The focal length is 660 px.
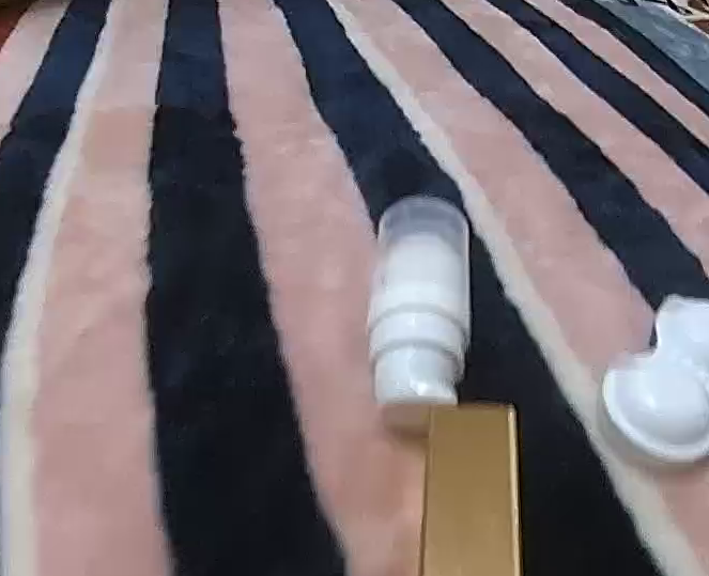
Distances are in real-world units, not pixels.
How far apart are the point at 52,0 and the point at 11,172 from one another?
262 mm

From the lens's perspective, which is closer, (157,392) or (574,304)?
(157,392)

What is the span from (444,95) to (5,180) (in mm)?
181

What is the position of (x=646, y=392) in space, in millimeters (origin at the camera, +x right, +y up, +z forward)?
(67, -23, 139)

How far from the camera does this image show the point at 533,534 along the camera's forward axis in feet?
0.405

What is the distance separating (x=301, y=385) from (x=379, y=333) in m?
0.022

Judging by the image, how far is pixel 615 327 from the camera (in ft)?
0.565

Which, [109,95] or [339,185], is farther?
[109,95]

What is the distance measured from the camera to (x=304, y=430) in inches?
5.54

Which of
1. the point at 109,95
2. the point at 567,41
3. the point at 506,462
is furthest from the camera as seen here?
the point at 567,41

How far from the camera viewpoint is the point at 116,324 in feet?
0.536

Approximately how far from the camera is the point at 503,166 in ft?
0.759

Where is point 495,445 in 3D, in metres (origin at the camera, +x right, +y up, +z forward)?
(0.028, -0.031, 0.125)

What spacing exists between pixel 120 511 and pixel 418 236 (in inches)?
3.85

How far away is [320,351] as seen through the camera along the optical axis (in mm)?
159

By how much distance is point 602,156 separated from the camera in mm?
246

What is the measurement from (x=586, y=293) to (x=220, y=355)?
4.06 inches

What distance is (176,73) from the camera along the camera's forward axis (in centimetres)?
29.5

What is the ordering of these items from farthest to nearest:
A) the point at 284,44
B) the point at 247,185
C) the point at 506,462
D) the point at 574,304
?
the point at 284,44
the point at 247,185
the point at 574,304
the point at 506,462

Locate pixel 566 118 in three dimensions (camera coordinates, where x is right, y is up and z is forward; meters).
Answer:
(0.088, 0.078, 0.271)

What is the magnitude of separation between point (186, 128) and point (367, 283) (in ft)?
0.384

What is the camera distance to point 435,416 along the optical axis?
132 millimetres

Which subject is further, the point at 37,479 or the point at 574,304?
the point at 574,304
